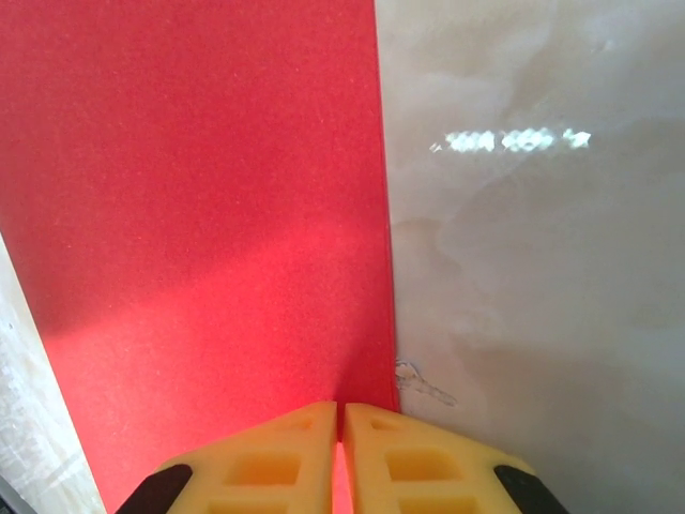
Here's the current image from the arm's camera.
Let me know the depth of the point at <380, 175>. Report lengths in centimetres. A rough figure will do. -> approximately 7 cm
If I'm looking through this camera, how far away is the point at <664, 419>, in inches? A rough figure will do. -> approximately 2 in
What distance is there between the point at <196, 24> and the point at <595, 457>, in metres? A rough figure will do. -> approximately 0.10 m
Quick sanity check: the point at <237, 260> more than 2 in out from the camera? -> yep
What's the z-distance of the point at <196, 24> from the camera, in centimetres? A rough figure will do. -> approximately 8 cm
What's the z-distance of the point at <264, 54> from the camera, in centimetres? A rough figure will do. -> approximately 7 cm
